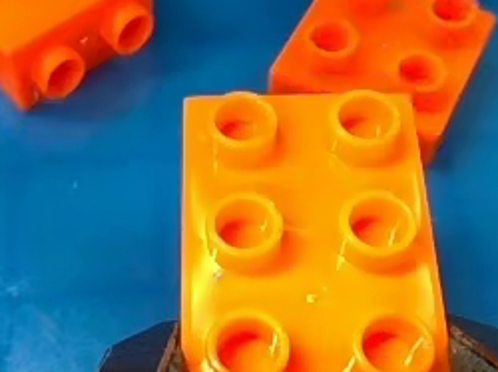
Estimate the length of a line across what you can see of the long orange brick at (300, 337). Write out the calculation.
Physical span ≈ 3.2 cm
Edges: (180, 344), (446, 329)
Apparent span = sqrt((446 - 180)^2 + (344 - 329)^2) = 266 px
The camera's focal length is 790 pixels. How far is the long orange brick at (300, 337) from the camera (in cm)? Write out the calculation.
Depth = focal length * physical span / apparent span = 790 * 3.2 / 266 = 9.5 cm
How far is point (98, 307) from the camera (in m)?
0.131
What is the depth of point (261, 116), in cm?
11.1
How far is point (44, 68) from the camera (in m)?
0.142
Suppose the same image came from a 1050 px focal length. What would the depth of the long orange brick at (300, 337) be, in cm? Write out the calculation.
Depth = focal length * physical span / apparent span = 1050 * 3.2 / 266 = 12.6 cm
